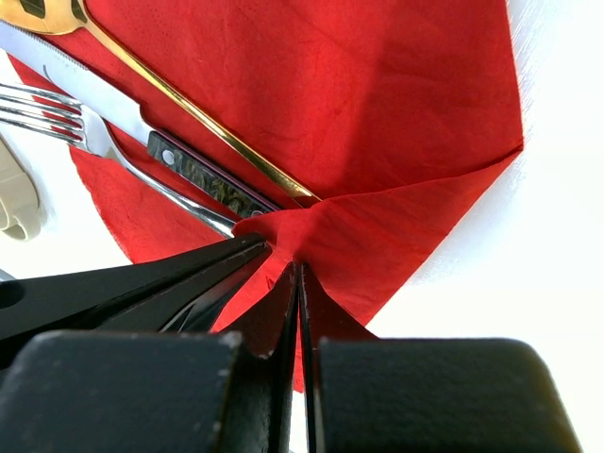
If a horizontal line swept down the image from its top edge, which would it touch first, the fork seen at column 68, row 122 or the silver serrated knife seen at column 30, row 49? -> the silver serrated knife
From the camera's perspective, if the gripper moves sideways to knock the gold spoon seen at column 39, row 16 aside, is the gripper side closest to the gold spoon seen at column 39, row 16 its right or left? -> left
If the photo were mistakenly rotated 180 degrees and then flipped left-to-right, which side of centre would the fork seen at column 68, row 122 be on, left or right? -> left
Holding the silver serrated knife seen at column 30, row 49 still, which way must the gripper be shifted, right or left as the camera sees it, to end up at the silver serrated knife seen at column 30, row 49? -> left
